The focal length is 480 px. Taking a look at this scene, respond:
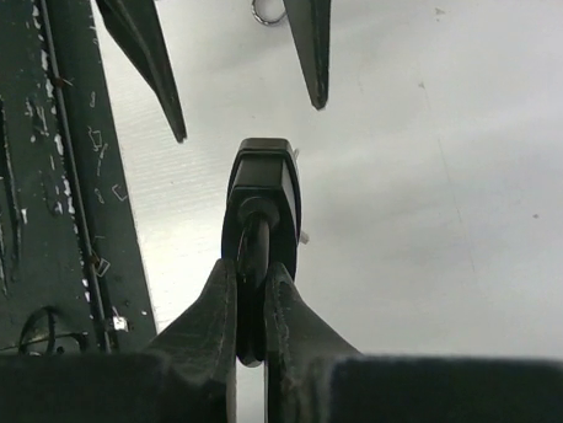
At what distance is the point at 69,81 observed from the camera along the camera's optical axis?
37.6 cm

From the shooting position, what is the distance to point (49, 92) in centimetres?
36.8

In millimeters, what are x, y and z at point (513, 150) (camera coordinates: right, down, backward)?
(174, -46, -369)

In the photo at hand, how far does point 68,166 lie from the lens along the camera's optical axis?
36.6cm

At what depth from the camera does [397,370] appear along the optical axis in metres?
0.034

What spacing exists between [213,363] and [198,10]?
1.177ft

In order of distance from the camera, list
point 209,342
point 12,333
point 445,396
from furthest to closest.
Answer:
point 12,333 → point 209,342 → point 445,396

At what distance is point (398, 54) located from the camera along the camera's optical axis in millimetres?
376

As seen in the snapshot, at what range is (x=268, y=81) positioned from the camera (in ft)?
1.221

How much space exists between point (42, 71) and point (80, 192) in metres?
0.100

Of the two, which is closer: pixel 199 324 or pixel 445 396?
pixel 445 396

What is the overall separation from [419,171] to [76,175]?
265 millimetres

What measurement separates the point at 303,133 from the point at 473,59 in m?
0.144

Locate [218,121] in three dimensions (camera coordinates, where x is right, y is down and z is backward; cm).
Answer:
(-4.9, -6.9, -36.9)

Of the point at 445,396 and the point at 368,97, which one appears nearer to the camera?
the point at 445,396

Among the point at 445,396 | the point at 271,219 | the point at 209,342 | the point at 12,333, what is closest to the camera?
the point at 445,396

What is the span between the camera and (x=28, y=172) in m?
0.361

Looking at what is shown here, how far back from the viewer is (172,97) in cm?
20.0

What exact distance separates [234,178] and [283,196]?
21 millimetres

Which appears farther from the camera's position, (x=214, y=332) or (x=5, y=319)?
(x=5, y=319)

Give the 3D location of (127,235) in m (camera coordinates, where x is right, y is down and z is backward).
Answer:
(-0.121, 0.019, -0.372)

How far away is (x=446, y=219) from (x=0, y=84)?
0.361m

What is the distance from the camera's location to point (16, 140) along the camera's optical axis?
36.3 centimetres
